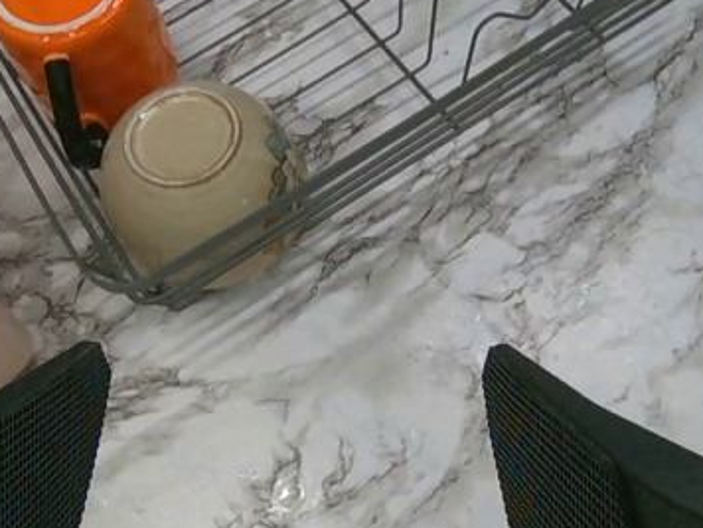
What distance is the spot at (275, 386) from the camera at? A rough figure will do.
42 cm, roughly.
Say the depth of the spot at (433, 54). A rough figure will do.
Looks like 49 cm.
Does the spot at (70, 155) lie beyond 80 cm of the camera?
no
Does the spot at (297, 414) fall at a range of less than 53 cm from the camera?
yes
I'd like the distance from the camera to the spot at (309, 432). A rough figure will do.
The camera is 41 cm from the spot at (309, 432).
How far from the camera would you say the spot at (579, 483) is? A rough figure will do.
Roughly 10 cm.
